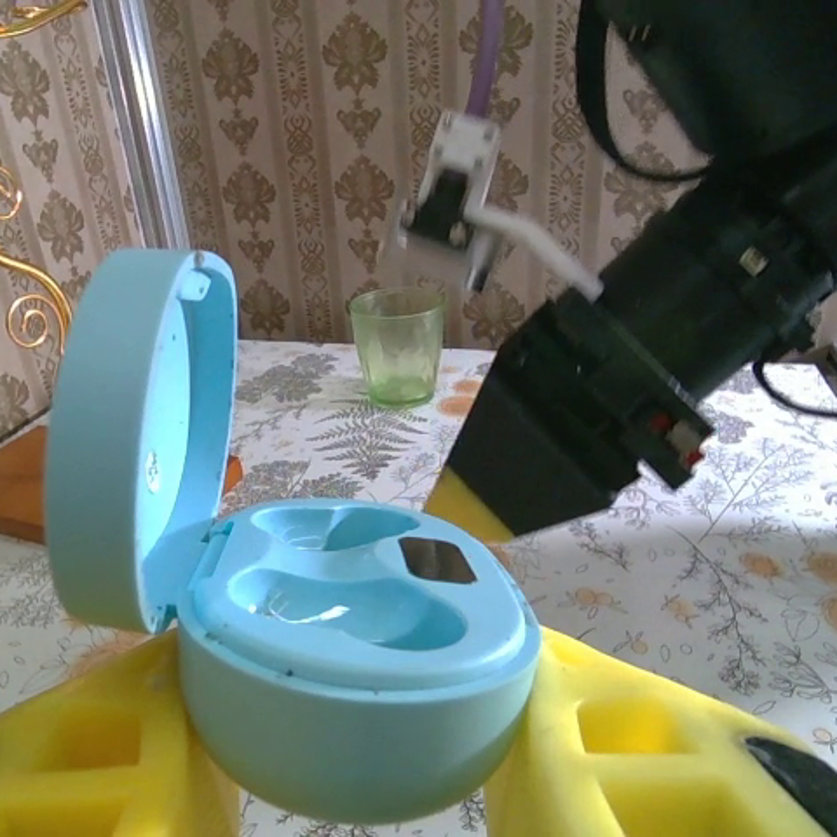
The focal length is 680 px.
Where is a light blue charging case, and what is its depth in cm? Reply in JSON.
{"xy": [356, 687], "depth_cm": 6.6}
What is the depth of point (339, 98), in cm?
70.4
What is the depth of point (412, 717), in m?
0.065
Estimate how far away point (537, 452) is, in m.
0.220
